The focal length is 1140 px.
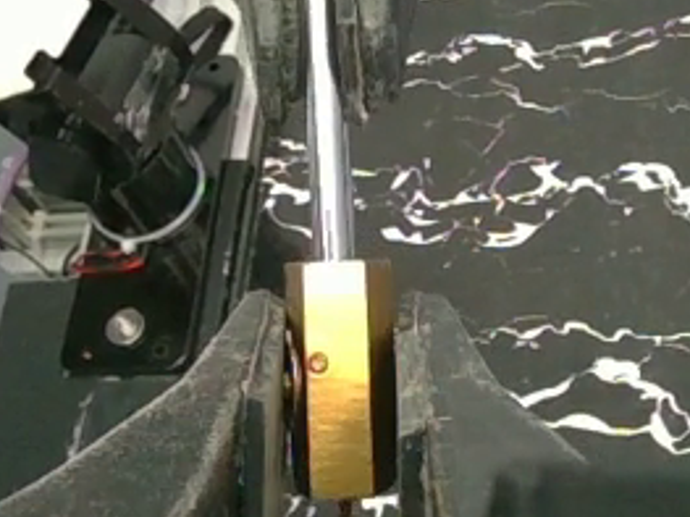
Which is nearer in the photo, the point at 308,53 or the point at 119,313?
the point at 308,53

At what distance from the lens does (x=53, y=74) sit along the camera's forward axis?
0.481m

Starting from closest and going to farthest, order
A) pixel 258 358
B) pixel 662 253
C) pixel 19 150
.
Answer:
pixel 258 358 → pixel 662 253 → pixel 19 150

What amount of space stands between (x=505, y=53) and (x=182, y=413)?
0.547 meters

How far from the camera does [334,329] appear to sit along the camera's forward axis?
0.423 feet

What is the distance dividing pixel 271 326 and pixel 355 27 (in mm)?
35

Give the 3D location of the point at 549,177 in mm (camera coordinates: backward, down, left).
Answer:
(-576, -42, -105)

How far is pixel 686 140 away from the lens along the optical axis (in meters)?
0.566

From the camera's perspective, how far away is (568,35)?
61.7 cm

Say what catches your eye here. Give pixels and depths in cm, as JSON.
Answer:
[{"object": "shackle", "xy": [324, 90], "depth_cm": 13.2}]

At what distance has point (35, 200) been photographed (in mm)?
650

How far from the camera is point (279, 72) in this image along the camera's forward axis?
13.1cm

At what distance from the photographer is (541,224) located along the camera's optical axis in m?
0.563

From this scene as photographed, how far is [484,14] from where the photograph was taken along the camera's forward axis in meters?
0.639

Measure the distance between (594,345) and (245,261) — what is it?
188 millimetres

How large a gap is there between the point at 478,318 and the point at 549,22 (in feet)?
0.611

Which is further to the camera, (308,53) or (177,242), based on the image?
(177,242)

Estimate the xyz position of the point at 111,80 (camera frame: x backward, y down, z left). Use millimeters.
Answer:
(-506, -80, 103)
